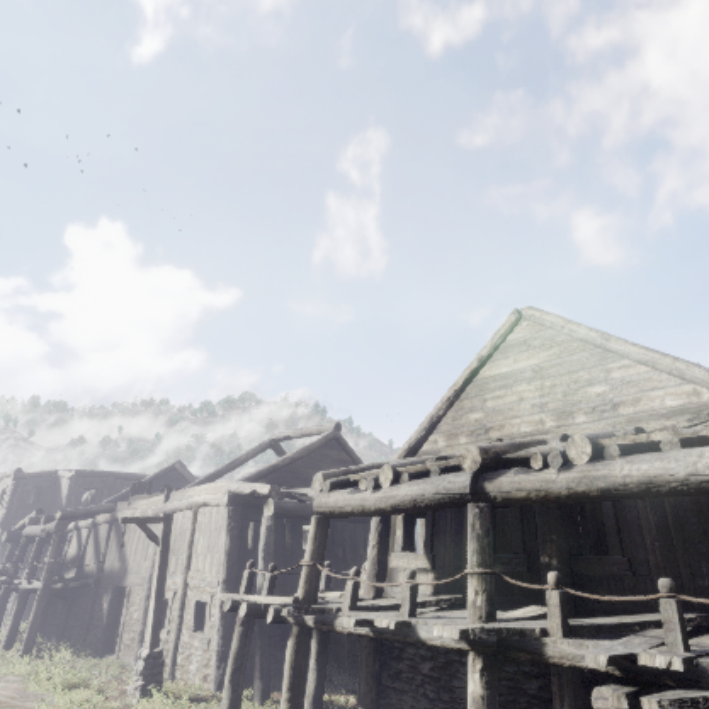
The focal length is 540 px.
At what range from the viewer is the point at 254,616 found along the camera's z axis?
12582 millimetres

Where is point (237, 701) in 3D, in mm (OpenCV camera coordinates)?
(-2614, 7765, 12822)

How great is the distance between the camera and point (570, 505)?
10.5 metres

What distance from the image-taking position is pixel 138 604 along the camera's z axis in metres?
21.1

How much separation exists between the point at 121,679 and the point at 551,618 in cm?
1595

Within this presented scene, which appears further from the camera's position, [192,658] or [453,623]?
[192,658]

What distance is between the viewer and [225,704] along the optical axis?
12740 millimetres

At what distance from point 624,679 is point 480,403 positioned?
21.4ft

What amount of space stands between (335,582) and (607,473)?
49.6 feet

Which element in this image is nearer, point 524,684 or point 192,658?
point 524,684

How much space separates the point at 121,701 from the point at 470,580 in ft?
40.3

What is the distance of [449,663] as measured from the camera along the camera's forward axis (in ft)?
36.6

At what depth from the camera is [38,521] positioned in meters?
26.9

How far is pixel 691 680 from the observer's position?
6297 millimetres

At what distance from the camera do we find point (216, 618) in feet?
56.7

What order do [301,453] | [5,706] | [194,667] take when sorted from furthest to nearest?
1. [301,453]
2. [194,667]
3. [5,706]

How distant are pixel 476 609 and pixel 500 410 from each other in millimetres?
4823

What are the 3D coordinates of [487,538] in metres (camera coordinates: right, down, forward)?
(2.13, 2.94, 8.91)

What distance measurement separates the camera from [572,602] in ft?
31.4

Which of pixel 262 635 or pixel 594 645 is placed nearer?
pixel 594 645

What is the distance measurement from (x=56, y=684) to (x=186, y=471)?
627 inches

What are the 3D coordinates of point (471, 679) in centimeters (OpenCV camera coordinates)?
(171, 472, 825)

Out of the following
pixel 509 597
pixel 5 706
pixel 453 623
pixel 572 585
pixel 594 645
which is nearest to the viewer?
pixel 594 645
